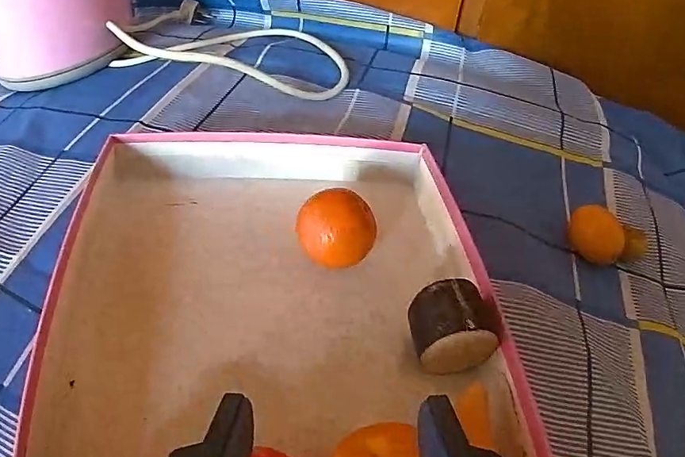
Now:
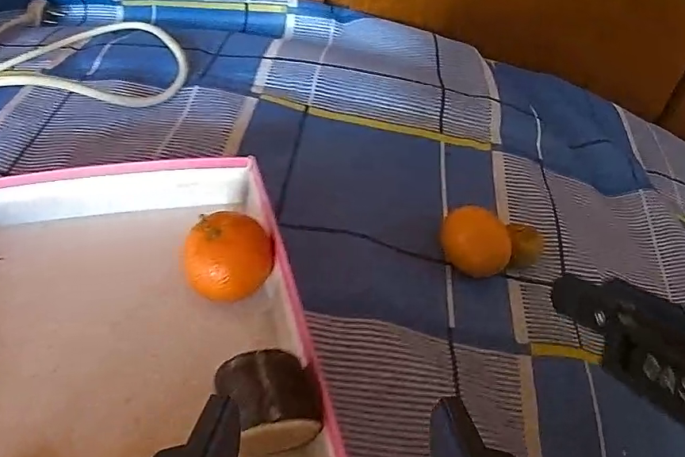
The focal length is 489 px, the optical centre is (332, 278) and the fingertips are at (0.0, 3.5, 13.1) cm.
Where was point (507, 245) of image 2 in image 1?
[622, 240]
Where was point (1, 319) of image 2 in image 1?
[196, 252]
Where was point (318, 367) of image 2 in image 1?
[496, 301]
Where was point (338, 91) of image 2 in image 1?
[476, 107]
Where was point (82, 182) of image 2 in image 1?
[283, 147]
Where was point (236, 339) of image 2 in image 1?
[425, 279]
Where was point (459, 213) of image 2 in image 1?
[585, 210]
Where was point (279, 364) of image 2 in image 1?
[469, 292]
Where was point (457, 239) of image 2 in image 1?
[585, 230]
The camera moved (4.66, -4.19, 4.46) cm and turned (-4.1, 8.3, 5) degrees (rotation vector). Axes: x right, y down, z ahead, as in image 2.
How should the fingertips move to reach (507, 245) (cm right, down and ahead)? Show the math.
In image 1: (622, 240)
Lens distortion: too large to triangulate
Estimated depth ≈ 24.7 cm
Right of the camera ≈ 9.3 cm
Down from the camera ≈ -1.7 cm
From the fingertips = (right, down, depth) − fingertips = (9.3, -1.7, 24.7) − (0.0, 3.5, 13.1) = (9.3, -5.2, 11.6) cm
Would closing now pinch that exact spot? no
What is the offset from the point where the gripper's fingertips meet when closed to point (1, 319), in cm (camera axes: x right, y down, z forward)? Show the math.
In image 1: (196, 252)
Lens distortion: too large to triangulate
Estimated depth ≈ 18.3 cm
Right of the camera ≈ -14.9 cm
Down from the camera ≈ 1.8 cm
From the fingertips = (right, down, depth) − fingertips = (-14.9, 1.8, 18.3) − (0.0, 3.5, 13.1) = (-14.9, -1.7, 5.2) cm
Would closing now pinch that exact spot? no
